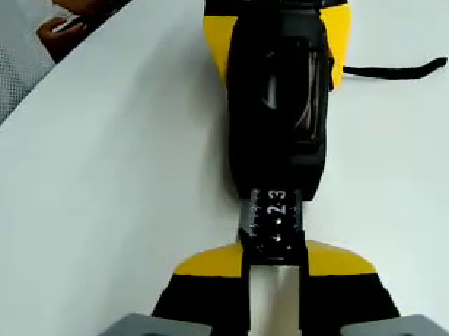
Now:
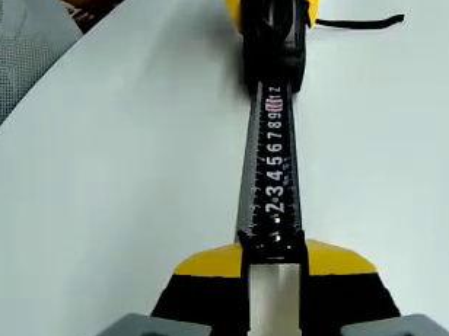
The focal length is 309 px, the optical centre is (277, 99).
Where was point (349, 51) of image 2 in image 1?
[380, 115]
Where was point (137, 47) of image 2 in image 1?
[110, 92]
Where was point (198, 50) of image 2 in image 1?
[182, 105]
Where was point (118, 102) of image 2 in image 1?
[76, 183]
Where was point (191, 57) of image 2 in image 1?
[171, 117]
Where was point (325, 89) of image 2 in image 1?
[349, 185]
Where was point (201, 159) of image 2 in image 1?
hidden
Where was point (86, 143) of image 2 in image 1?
[36, 242]
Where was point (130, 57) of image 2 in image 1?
[98, 108]
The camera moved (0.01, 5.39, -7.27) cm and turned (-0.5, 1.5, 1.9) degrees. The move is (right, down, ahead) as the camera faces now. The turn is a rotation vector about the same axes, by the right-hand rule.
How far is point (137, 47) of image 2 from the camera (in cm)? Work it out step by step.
Same point in image 1: (110, 92)
Lens distortion: too large to triangulate
Depth by eye ≈ 31.0 cm
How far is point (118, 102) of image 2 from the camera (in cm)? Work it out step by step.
Same point in image 1: (76, 183)
Lens distortion: too large to triangulate
Depth by eye ≈ 23.1 cm
